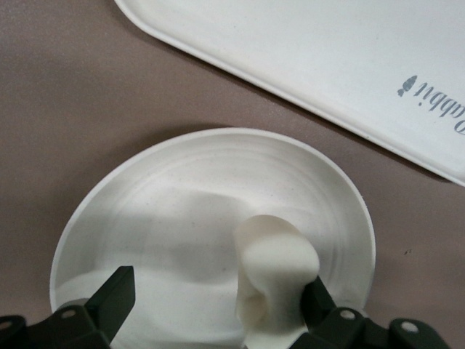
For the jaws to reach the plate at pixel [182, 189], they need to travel 21 millimeters to the left, 55 millimeters up and 10 millimeters forward.
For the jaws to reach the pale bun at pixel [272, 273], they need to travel 28 millimeters to the right, 20 millimeters up and 31 millimeters back.
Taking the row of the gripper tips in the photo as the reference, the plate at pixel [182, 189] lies above it.
